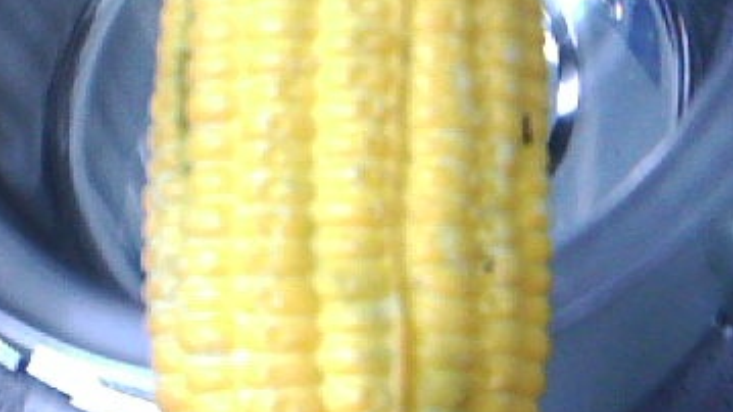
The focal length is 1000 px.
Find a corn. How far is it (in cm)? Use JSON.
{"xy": [348, 237], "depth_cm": 10.0}
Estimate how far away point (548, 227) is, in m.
0.112
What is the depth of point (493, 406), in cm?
10.3
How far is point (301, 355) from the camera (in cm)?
9.8
